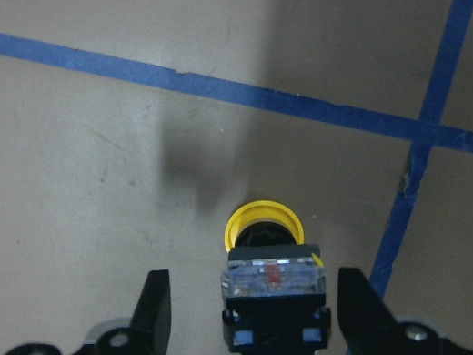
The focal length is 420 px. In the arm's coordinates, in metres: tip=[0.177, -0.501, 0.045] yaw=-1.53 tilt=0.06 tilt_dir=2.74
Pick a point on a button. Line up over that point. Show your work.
Button: pixel (265, 228)
Going straight down, the gripper lands at: (252, 289)
Offset right in the image ≈ 0.008 m
Offset up in the image ≈ 0.013 m
Image right, in the arm's axes = (cos(yaw), sin(yaw)) = (cos(-1.53), sin(-1.53)) = (0.041, -0.999)
Image up, in the arm's axes = (-sin(yaw), cos(yaw)) = (0.999, 0.041)
Move = offset right · image right + offset up · image up = 0.008 · (0.041, -0.999) + 0.013 · (0.999, 0.041) = (0.013, -0.007) m
Target = tip + move = (0.177, -0.501) + (0.013, -0.007) = (0.190, -0.508) m
Distance to move = √(0.013² + (-0.007)²) = 0.015 m
Lined up before the move (within 0.02 m)? 0.015 < 0.02, so yes
